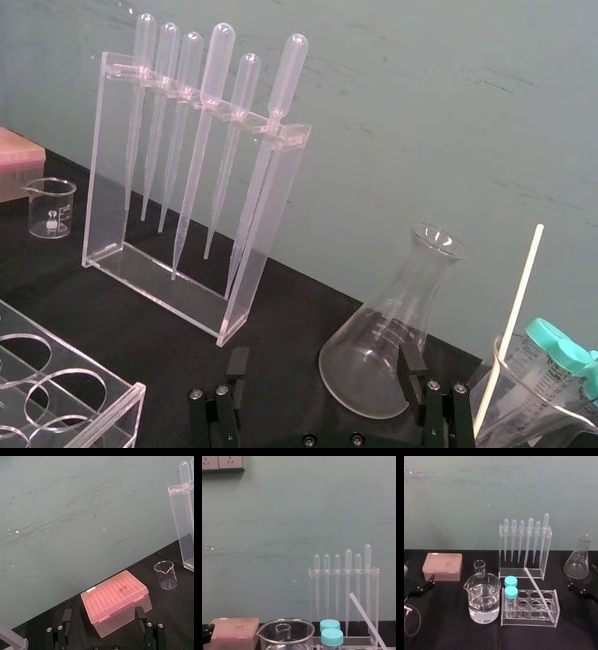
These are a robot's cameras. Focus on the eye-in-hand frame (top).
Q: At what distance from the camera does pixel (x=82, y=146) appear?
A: 84.5 cm from the camera.
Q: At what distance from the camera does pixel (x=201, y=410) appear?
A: 14.0 cm from the camera.
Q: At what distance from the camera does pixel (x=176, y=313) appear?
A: 32.0 cm from the camera.
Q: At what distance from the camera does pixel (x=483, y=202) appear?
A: 57.6 cm from the camera.
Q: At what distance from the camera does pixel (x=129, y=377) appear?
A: 25.5 cm from the camera.
